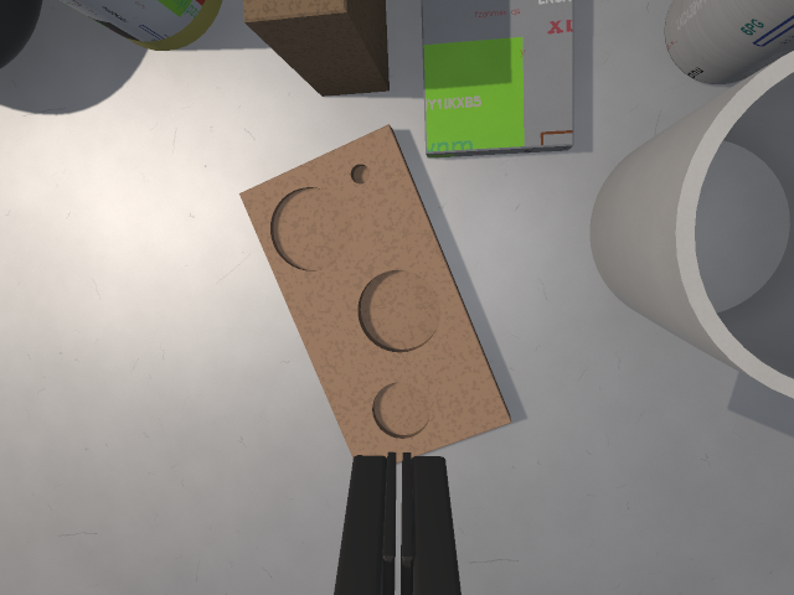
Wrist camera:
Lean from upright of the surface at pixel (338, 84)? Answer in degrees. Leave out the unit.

0

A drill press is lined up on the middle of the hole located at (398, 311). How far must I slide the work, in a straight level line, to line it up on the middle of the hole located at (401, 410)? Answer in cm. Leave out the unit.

5

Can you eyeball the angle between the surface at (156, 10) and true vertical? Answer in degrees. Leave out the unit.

0

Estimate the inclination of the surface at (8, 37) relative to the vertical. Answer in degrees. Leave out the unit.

14

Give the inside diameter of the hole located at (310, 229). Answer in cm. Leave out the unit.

4

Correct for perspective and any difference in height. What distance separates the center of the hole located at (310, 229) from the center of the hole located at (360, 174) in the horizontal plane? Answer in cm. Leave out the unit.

4

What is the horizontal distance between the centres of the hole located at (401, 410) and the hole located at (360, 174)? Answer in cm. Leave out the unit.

12

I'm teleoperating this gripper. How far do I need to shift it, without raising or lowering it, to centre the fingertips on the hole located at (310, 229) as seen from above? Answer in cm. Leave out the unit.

9

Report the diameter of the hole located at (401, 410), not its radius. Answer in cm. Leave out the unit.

3

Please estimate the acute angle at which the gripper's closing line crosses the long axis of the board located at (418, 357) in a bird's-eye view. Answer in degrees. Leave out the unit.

67

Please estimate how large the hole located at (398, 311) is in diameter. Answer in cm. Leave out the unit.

4

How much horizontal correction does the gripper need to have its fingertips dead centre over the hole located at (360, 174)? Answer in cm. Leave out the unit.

9

